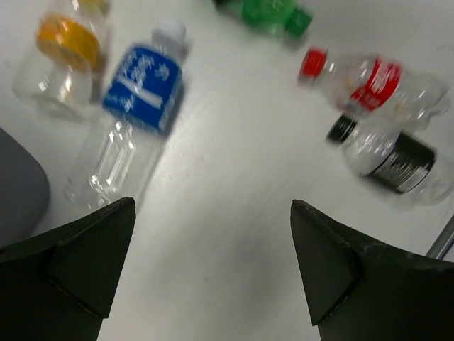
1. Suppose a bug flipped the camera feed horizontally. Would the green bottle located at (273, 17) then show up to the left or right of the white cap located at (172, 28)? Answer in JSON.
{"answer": "left"}
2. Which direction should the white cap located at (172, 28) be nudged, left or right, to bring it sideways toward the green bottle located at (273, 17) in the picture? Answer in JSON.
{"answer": "right"}
